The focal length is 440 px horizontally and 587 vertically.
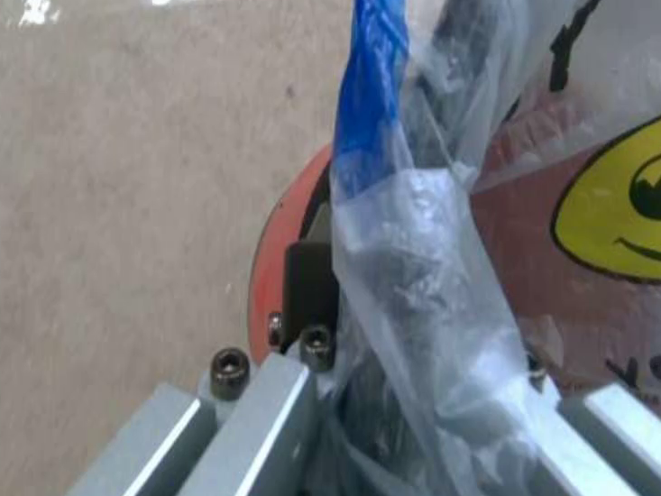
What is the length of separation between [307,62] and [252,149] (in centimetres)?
12.0

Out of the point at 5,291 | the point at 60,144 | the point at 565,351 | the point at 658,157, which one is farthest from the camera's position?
the point at 60,144

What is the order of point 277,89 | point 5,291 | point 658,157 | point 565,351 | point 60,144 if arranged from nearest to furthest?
point 658,157, point 565,351, point 5,291, point 60,144, point 277,89

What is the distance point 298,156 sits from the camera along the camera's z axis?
0.525 m

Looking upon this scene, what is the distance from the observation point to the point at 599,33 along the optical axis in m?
0.125

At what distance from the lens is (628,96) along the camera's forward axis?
13.0cm

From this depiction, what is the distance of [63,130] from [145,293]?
0.523 ft

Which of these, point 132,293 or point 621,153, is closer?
point 621,153

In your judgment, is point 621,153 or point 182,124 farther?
point 182,124

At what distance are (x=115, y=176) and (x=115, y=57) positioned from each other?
0.108 meters

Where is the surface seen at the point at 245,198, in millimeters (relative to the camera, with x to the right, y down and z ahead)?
(-97, -42, 494)

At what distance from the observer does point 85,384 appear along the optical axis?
406 mm

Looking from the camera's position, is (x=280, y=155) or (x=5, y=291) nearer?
(x=5, y=291)

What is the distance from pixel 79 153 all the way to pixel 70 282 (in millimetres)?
105

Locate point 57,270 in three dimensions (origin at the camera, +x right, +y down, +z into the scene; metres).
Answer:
(-0.270, 0.017, 0.418)

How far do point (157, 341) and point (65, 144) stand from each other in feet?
0.607

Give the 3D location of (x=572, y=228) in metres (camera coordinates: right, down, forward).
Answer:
(0.082, -0.005, 0.153)

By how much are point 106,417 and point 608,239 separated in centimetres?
41.5

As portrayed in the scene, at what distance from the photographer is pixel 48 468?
0.383 metres

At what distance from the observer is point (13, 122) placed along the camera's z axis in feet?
1.412

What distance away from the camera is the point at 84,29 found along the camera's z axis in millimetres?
472

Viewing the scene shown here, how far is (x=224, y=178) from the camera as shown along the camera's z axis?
0.491m

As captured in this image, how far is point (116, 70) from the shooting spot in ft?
1.562
